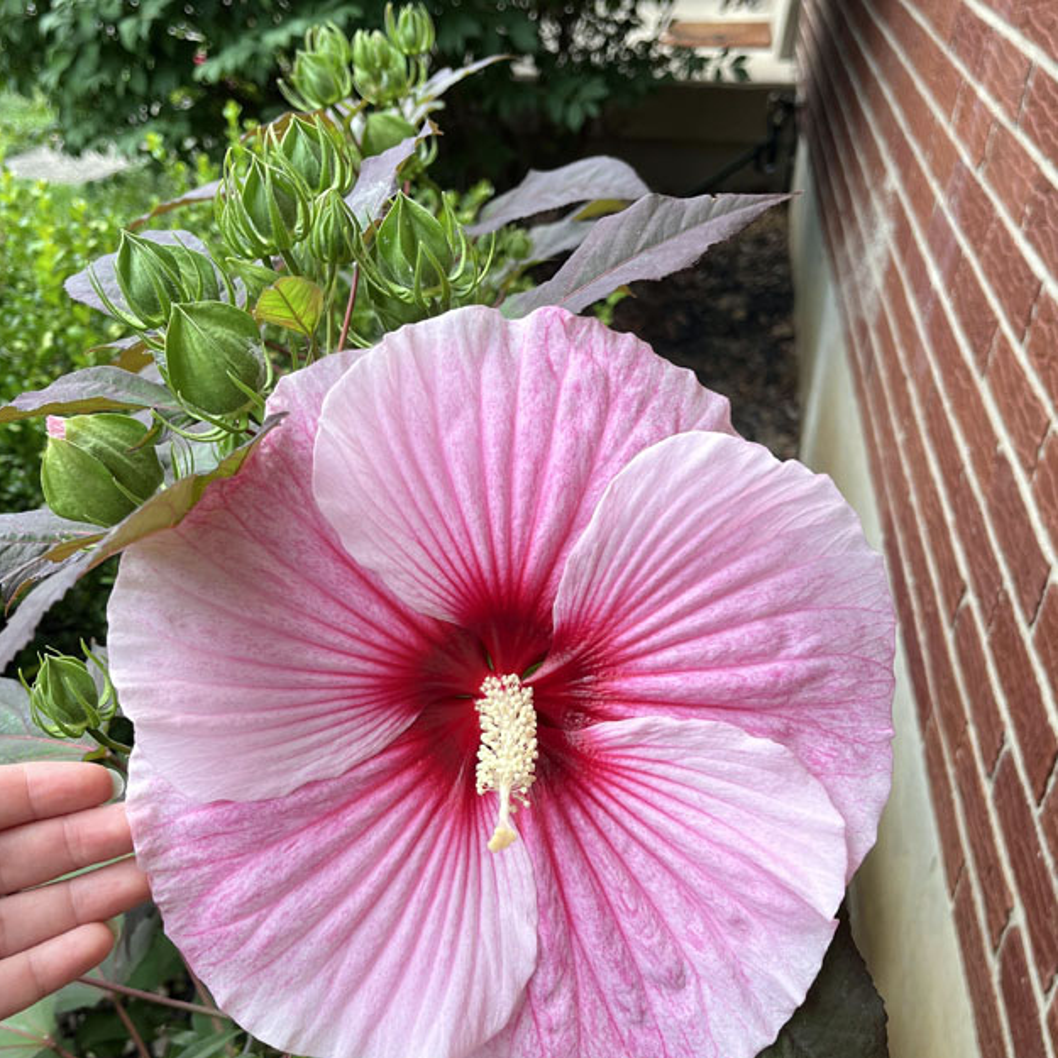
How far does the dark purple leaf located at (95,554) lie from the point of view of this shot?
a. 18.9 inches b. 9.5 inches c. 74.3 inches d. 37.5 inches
a. 18.9 inches
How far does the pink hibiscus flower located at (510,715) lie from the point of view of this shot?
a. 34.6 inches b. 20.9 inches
b. 20.9 inches
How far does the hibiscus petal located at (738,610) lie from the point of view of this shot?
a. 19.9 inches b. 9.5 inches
a. 19.9 inches
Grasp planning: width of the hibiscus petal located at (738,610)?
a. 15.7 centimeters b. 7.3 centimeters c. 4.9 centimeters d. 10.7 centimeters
d. 10.7 centimeters
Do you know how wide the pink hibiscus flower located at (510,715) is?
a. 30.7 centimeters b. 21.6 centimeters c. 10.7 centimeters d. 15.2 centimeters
b. 21.6 centimeters
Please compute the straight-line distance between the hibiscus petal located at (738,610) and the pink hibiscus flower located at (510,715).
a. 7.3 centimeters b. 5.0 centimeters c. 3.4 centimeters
a. 7.3 centimeters
